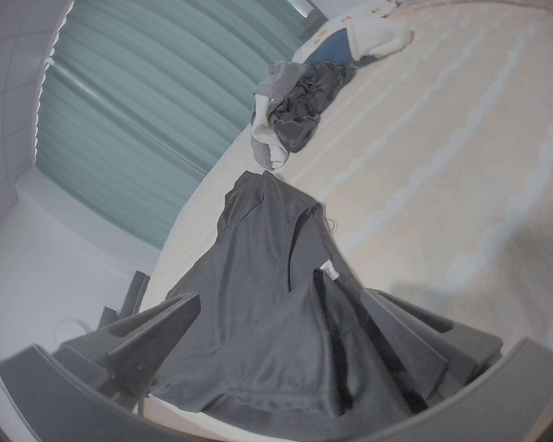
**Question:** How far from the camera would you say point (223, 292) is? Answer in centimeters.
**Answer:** 27 cm.

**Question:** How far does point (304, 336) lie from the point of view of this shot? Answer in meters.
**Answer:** 0.13 m.

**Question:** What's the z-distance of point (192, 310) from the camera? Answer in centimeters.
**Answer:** 8 cm.

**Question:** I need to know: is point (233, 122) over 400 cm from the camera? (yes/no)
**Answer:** No.

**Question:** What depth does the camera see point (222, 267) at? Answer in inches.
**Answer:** 12 in.

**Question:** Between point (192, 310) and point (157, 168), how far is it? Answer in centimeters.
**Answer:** 206 cm.

